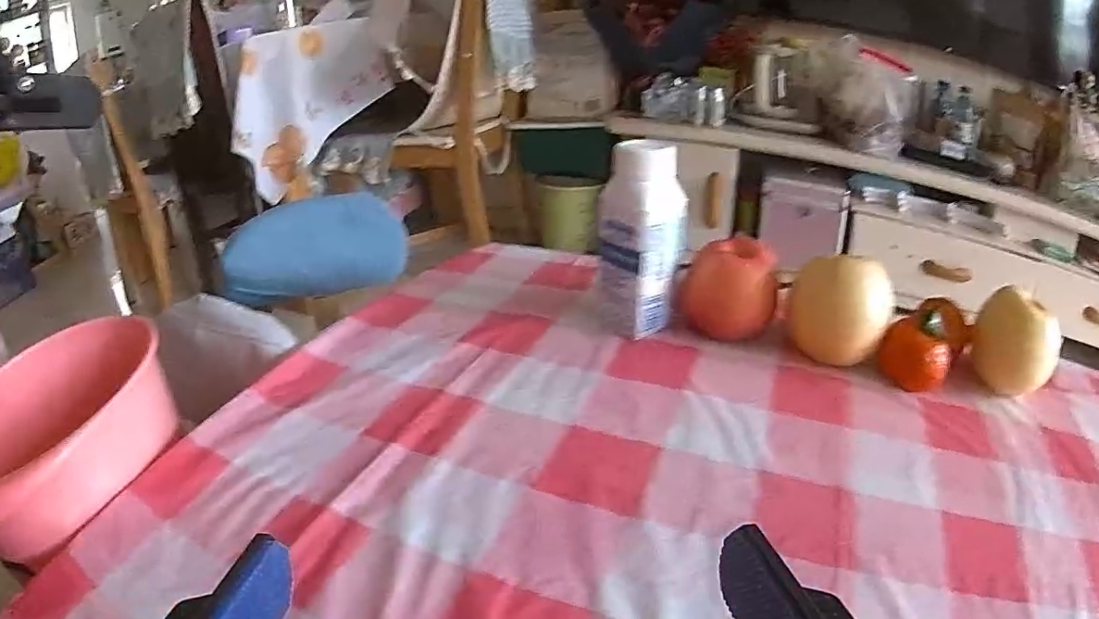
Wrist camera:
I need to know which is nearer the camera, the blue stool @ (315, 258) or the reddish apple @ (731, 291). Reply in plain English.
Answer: In the comparison between the blue stool @ (315, 258) and the reddish apple @ (731, 291), the closer to the camera is the reddish apple.
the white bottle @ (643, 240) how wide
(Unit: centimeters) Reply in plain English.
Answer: The estimated width of the white bottle @ (643, 240) is 6.2 centimeters.
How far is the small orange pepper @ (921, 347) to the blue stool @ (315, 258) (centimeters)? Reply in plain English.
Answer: The straight-line distance between the small orange pepper @ (921, 347) and the blue stool @ (315, 258) is 68.6 centimeters.
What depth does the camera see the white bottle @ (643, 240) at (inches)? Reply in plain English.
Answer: From the lens, the white bottle @ (643, 240) is about 14.0 inches away.
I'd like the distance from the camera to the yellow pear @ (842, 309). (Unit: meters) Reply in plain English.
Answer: From the viewpoint of this photo, the yellow pear @ (842, 309) is 0.321 meters away.
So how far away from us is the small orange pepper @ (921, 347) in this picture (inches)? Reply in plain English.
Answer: From the lens, the small orange pepper @ (921, 347) is about 11.9 inches away.
